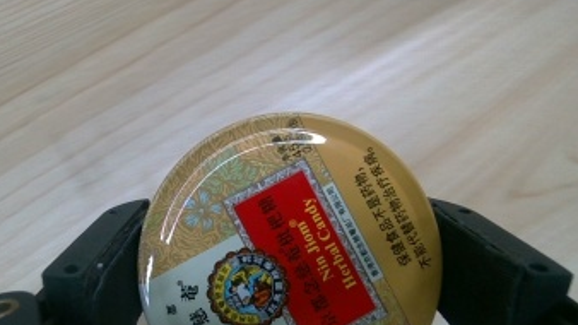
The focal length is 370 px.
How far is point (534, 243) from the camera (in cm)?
13.8
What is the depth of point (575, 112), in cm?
14.5
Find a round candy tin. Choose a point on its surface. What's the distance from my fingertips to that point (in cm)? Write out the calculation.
Where the fingertips would meet: pixel (278, 224), depth ≈ 11.4 cm
Round candy tin: pixel (289, 262), depth ≈ 7.7 cm
Ahead = object depth - fingertip depth = 7.7 - 11.4 = -3.7 cm
Right of the fingertips ≈ -0.1 cm
Down from the fingertips ≈ 0.5 cm
Straight-line distance = √(ahead² + right² + down²) = √((-3.7)² + (-0.1)² + 0.5²) = 3.7 cm
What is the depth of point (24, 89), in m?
0.138
